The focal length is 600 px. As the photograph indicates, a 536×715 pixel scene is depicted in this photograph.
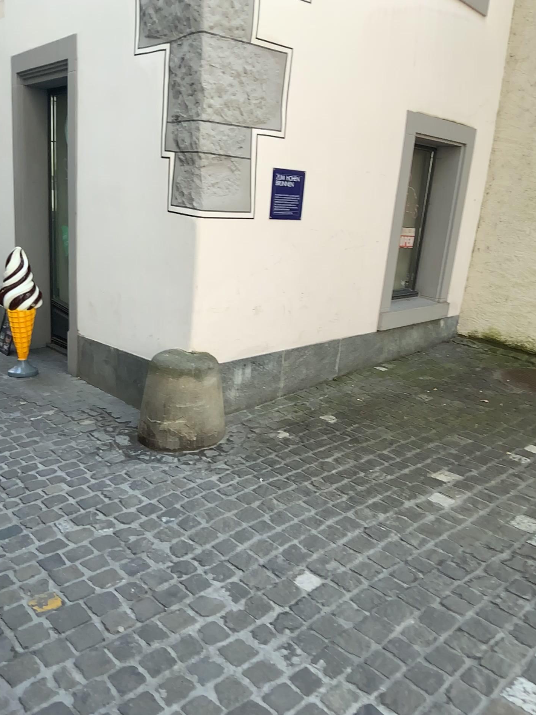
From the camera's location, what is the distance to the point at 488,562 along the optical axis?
7.43ft

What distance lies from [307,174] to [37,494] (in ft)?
7.55

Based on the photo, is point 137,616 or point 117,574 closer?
point 137,616

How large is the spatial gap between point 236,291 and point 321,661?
2122 mm

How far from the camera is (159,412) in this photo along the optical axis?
3.15m

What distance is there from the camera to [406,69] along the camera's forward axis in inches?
161

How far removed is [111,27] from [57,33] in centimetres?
96

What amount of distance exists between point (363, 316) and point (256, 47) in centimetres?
199

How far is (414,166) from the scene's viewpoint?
4985mm

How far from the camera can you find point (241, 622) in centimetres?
193

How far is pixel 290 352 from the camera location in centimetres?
392

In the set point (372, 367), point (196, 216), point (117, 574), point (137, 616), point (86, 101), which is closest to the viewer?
point (137, 616)

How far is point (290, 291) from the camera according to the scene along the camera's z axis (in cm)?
377

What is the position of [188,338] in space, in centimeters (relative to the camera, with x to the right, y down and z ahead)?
(-44, -10, 329)

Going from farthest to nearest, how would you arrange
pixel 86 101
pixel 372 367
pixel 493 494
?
pixel 372 367 > pixel 86 101 > pixel 493 494

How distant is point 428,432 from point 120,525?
186 centimetres

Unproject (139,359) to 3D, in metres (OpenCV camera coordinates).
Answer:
(-0.79, 0.01, 3.72)

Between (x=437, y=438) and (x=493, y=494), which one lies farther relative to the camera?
(x=437, y=438)

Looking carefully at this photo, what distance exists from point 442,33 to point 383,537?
3.74 metres

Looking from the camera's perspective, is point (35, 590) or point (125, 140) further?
point (125, 140)

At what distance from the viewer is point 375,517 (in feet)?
8.38

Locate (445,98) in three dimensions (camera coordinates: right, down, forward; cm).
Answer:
(136, -198, 459)

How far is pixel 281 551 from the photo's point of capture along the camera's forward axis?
7.54 feet
